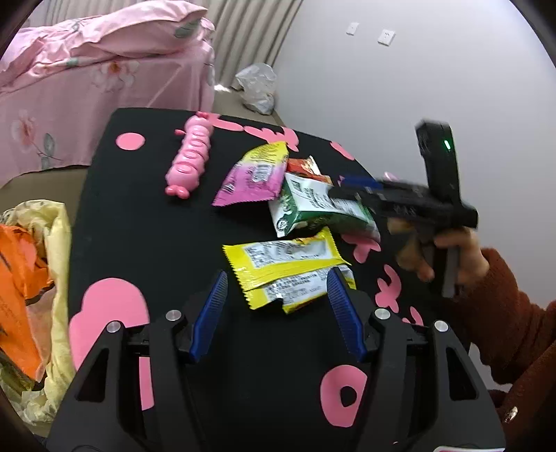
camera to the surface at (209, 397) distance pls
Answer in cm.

9.2 centimetres.

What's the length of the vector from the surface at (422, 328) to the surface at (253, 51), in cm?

232.2 centimetres.

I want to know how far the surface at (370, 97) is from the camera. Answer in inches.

31.5 inches.

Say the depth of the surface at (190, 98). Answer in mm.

388 millimetres.

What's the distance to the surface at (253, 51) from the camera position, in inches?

63.2 inches.

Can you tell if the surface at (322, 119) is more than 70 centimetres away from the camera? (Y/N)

Y.

